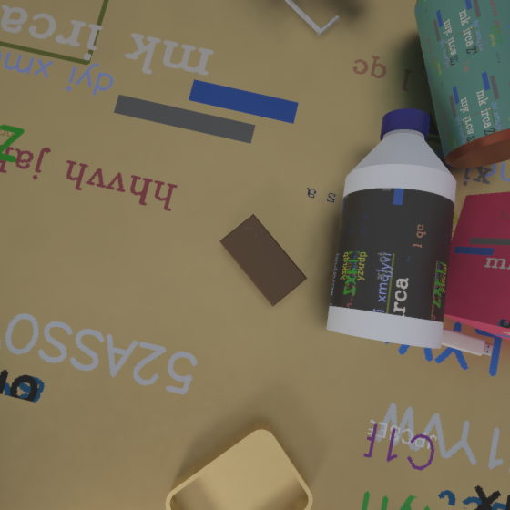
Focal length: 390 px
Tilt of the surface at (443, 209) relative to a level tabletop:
33 degrees
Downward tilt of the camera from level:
84 degrees
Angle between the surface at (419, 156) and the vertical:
54 degrees
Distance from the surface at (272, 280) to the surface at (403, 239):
9.0cm
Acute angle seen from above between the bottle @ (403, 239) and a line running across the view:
81 degrees
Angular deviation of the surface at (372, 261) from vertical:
55 degrees
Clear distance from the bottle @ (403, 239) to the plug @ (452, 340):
1.6cm
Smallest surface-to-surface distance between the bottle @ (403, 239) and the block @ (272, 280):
1.8cm
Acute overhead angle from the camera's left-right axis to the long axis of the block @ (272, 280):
51 degrees
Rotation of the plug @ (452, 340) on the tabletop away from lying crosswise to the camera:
16 degrees
